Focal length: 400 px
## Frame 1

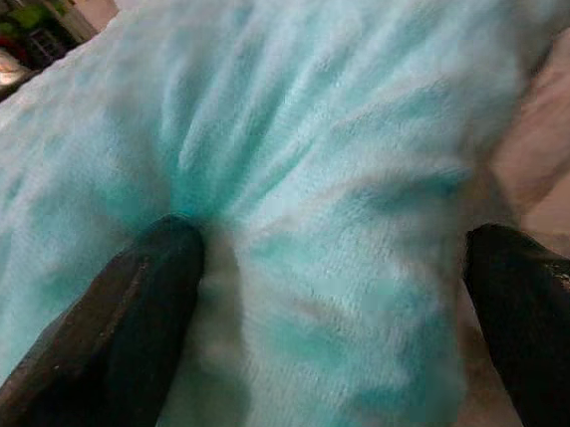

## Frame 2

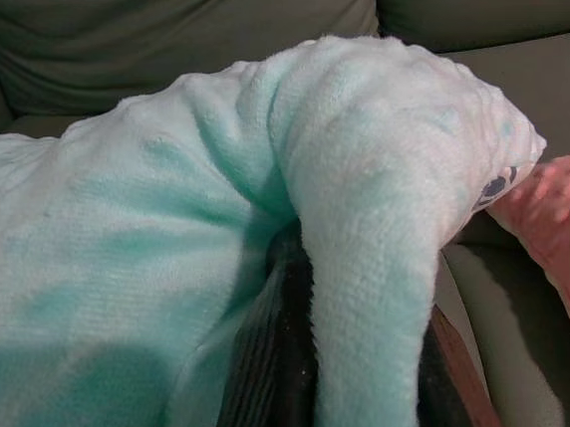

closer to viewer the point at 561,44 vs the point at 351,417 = point at 351,417
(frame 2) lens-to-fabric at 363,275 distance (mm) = 58
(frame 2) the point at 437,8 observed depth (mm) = 467
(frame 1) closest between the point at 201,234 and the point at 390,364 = point at 390,364
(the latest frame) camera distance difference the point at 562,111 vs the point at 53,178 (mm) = 277
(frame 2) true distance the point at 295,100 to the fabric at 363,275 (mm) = 57
